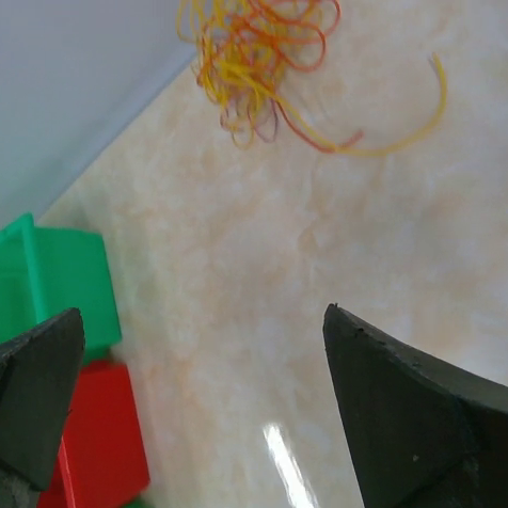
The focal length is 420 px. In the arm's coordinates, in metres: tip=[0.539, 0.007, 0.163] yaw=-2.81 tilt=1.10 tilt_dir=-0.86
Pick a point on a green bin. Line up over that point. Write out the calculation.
Green bin: at (31, 272)
Where the gripper would land: (338, 310)
Offset right in the picture ≈ -0.203 m
Offset up in the picture ≈ 0.027 m
Picture right, in the arm's axes = (cos(yaw), sin(yaw)) = (cos(-2.81), sin(-2.81)) = (-0.946, -0.326)
Picture up, in the arm's axes = (-sin(yaw), cos(yaw)) = (0.326, -0.946)
Move = offset right * picture right + offset up * picture up = -0.203 * (-0.946, -0.326) + 0.027 * (0.326, -0.946) = (0.201, 0.041) m
New position = tip + move = (0.539, 0.007) + (0.201, 0.041) = (0.740, 0.048) m
Length of the move = sqrt(0.201^2 + 0.041^2) = 0.205 m
Lined up to begin with (within 0.02 m)? 0.205 >= 0.02, so no
